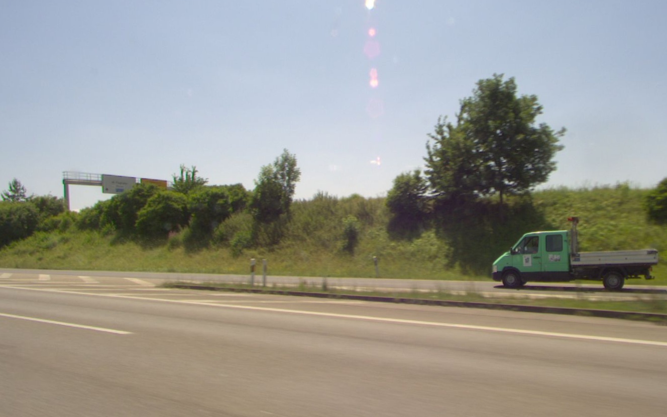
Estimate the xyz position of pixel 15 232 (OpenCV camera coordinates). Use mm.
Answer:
(-33584, 2603, 55788)

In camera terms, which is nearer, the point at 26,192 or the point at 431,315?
the point at 431,315

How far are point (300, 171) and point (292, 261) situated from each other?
9509mm

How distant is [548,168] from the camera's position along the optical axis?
27580 millimetres

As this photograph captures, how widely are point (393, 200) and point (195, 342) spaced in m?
24.9

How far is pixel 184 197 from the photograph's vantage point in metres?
45.3

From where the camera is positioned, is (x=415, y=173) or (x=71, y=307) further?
(x=415, y=173)

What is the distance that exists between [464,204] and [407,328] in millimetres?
20633

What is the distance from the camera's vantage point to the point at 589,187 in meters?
28.6

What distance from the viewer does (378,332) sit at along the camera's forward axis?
27.9 feet

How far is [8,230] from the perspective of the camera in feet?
186

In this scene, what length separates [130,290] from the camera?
17578 mm

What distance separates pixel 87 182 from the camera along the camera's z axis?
73.2m

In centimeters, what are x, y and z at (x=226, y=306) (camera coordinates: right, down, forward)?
(-273, 241, 1283)

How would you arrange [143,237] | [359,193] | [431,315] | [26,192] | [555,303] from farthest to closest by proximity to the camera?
[26,192] → [143,237] → [359,193] → [555,303] → [431,315]

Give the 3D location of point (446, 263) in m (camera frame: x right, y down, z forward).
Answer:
(6.30, 2.93, 26.81)

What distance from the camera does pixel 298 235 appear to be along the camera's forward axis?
35.1 m

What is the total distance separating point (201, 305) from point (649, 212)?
23148 millimetres

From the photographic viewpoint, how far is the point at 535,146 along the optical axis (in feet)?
86.2

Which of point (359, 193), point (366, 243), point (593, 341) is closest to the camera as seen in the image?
point (593, 341)

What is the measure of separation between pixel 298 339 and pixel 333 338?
1.88 ft

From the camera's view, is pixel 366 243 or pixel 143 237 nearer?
pixel 366 243

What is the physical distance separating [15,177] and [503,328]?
7182cm
